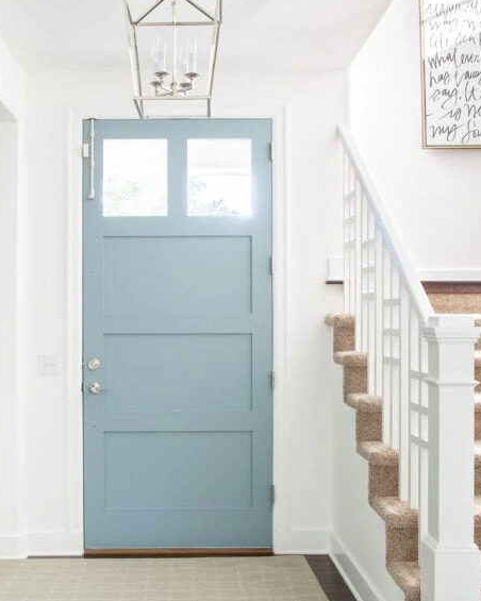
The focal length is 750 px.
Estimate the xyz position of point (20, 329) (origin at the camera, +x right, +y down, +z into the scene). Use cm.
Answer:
(-116, 15, 389)

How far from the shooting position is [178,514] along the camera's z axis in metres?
3.93

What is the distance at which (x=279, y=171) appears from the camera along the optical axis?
159 inches

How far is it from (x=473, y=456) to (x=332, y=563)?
1692 mm

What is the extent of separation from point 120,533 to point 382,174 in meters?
2.51

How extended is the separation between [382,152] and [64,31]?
198 centimetres

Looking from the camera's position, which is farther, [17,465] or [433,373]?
[17,465]

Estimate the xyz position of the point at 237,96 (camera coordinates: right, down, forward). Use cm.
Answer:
(-2, -108, 405)

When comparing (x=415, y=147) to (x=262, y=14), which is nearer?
(x=262, y=14)

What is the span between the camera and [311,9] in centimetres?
327

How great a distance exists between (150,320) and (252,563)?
4.44 ft

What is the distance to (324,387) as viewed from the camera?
13.2 feet

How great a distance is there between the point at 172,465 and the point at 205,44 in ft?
6.96

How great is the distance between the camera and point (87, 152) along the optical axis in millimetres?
3978

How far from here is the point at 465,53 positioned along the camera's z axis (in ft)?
15.0

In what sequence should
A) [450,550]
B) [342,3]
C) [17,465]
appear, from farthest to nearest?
[17,465] → [342,3] → [450,550]

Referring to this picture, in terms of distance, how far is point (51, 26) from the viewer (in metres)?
3.36

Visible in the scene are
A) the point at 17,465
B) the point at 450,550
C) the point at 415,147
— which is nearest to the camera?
the point at 450,550

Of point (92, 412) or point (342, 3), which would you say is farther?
point (92, 412)

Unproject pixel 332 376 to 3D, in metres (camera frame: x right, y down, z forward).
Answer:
(0.48, 0.40, 3.97)

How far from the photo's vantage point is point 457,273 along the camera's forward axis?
451 cm

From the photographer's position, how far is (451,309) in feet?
13.0

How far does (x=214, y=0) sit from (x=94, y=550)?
2738mm
